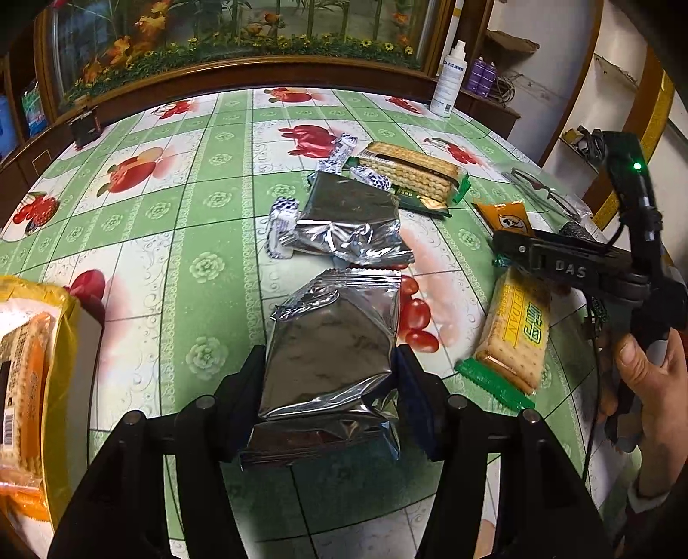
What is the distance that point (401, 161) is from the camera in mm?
208

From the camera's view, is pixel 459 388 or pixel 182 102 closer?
pixel 459 388

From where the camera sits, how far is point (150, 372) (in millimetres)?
110

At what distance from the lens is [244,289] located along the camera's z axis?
14.6 centimetres

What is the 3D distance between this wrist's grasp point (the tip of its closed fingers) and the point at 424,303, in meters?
0.066

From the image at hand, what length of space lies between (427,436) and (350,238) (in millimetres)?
107

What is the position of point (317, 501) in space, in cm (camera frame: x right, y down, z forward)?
(-0.6, 9.8, 8.8)

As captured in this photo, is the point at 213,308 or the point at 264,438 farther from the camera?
the point at 213,308

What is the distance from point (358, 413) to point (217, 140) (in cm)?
29.5

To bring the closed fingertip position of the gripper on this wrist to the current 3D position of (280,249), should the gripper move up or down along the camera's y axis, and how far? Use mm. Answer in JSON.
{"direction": "up", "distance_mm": 54}

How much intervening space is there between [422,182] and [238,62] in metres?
1.016

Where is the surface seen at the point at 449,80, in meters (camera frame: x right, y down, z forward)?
(0.221, -0.375, 0.350)

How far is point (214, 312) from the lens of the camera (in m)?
0.135

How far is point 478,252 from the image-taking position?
193 mm

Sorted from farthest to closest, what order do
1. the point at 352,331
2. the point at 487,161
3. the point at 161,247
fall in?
the point at 487,161, the point at 161,247, the point at 352,331

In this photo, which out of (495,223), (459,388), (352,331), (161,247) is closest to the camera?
(352,331)

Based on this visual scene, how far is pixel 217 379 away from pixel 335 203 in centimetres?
11.9

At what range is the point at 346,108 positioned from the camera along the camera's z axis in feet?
1.133

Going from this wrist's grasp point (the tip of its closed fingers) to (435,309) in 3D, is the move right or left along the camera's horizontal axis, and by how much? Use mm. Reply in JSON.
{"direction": "right", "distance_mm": 65}

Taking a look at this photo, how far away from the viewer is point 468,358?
128mm

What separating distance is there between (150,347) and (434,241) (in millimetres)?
204

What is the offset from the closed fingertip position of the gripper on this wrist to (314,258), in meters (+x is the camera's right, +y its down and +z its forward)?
(-0.010, -0.050, 0.035)

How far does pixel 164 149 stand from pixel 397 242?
0.280 m

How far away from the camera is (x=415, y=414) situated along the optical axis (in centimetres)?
7.9

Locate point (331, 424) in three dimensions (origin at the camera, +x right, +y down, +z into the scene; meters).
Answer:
(0.000, 0.051, 0.086)

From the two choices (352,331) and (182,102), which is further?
(182,102)

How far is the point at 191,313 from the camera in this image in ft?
0.436
